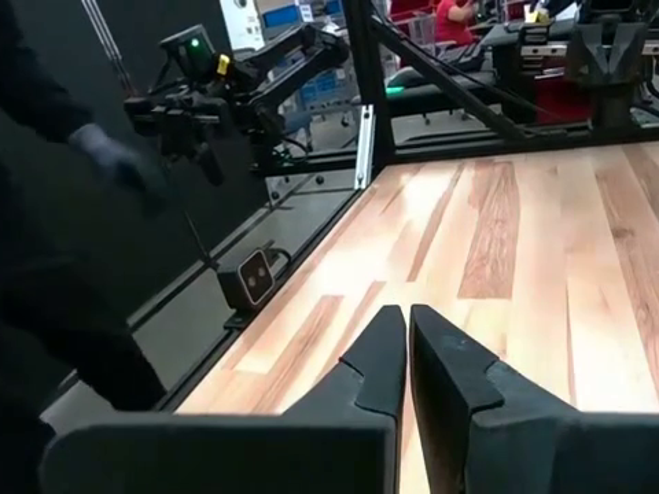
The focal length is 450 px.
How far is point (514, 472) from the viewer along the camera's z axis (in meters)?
0.046

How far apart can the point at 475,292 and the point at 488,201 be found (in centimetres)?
21.3

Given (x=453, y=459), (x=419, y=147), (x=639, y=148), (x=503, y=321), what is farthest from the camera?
(x=419, y=147)

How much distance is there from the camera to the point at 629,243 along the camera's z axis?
0.404 m

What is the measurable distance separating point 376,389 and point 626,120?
2.430 ft

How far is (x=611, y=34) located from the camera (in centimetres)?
46.7

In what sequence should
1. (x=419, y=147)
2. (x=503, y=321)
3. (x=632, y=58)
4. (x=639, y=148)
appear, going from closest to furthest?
(x=503, y=321) → (x=632, y=58) → (x=639, y=148) → (x=419, y=147)

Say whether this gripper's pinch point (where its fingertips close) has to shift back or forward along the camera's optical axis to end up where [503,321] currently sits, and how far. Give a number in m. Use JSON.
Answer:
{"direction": "forward", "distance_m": 0.243}

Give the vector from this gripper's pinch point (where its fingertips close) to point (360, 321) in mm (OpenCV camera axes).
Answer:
(11, 48, 289)

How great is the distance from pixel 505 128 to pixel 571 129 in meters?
0.105

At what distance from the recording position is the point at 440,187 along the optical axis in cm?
65.2

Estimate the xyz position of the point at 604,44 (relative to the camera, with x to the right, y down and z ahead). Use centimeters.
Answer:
(30.4, -22.4, 47.1)

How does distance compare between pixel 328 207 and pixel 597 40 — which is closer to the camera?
pixel 597 40

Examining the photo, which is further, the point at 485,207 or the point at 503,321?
the point at 485,207

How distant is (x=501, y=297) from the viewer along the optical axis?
37.9 cm

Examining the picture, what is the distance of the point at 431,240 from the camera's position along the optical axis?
1.654 feet

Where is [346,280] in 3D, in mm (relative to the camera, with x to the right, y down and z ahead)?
(19, 35, 469)

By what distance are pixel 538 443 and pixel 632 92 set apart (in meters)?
0.745

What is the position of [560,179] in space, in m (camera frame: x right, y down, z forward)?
(0.309, -0.091, 0.575)

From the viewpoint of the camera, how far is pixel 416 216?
1.883ft

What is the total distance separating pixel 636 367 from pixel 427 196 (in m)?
0.382

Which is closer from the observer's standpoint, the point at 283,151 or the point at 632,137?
the point at 632,137

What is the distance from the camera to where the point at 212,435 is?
35 millimetres

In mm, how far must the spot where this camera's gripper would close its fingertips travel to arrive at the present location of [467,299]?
301

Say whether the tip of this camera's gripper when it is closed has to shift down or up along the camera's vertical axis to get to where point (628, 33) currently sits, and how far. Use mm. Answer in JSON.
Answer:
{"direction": "up", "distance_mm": 248}

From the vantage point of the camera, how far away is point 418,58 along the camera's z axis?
705 mm

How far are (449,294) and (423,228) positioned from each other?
0.502 ft
